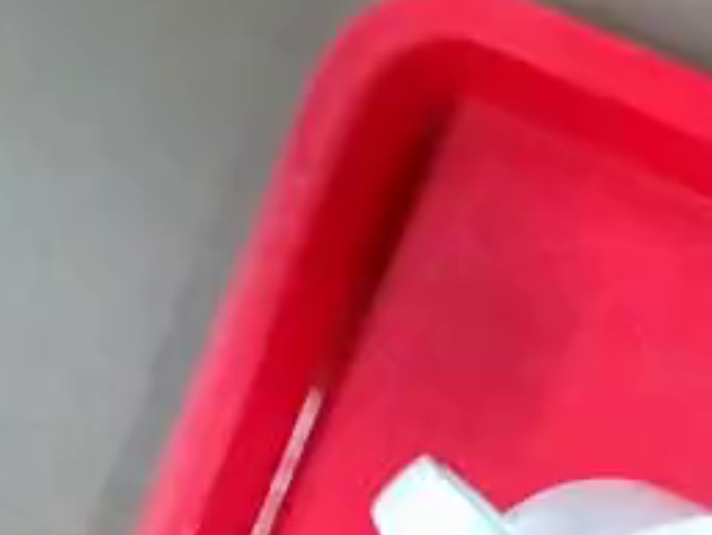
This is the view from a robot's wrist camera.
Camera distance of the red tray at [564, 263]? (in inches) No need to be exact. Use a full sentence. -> The range from the camera to the red tray at [564, 263] is 11 in.
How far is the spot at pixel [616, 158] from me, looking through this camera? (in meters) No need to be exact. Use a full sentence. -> The distance from the camera to the spot at pixel [616, 158] is 0.28 m.
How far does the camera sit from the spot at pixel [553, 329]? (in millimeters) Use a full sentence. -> The spot at pixel [553, 329] is at a depth of 287 mm.
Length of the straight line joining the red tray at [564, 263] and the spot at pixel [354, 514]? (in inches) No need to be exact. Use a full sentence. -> Between the red tray at [564, 263] and the spot at pixel [354, 514], the distance is 4 in.
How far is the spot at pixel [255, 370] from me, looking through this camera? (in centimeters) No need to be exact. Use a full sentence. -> The spot at pixel [255, 370] lies at roughly 28 cm from the camera.
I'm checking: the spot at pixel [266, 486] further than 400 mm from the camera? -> no
